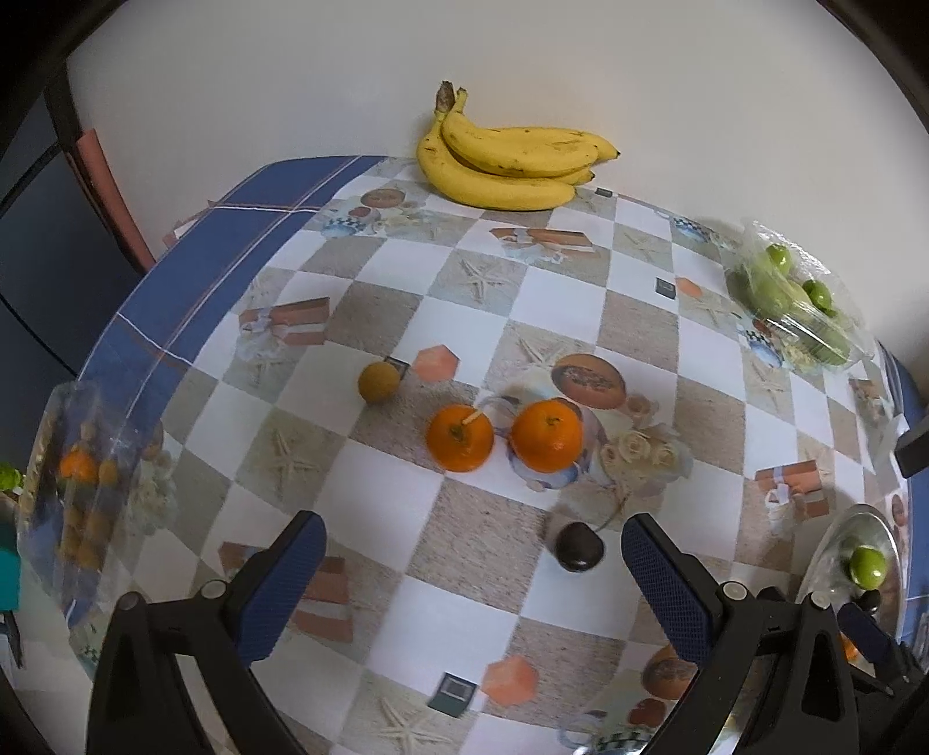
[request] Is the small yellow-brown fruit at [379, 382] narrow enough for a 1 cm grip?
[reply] No.
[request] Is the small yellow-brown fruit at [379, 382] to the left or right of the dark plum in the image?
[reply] left
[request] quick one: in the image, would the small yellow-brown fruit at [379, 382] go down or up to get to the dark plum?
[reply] down
